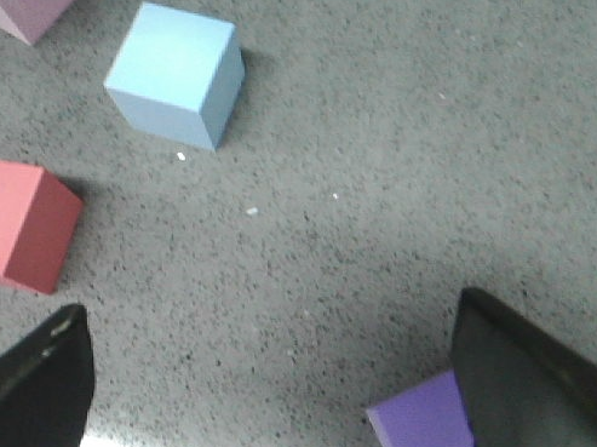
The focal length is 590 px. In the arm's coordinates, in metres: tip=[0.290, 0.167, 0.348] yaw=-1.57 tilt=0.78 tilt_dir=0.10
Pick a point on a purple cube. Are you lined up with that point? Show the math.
Purple cube: at (420, 425)
Where the gripper would land if lowered straight down: (325, 406)
Error right in the picture ≈ 0.044 m
Error up in the picture ≈ -0.011 m
Picture right, in the arm's axes = (cos(yaw), sin(yaw)) = (cos(-1.57), sin(-1.57)) = (0.001, -1.000)
Picture up, in the arm's axes = (-sin(yaw), cos(yaw)) = (1.000, 0.001)
Move = error right · picture right + error up · picture up = 0.044 · (0.001, -1.000) + (-0.011) · (1.000, 0.001) = (-0.011, -0.044) m
Target = tip + move = (0.290, 0.167) + (-0.011, -0.044) = (0.279, 0.123) m
Length of the move = √((-0.011)² + (-0.044)²) = 0.045 m
Lined up (within 0.02 m)? 0.045 ≥ 0.02, so no
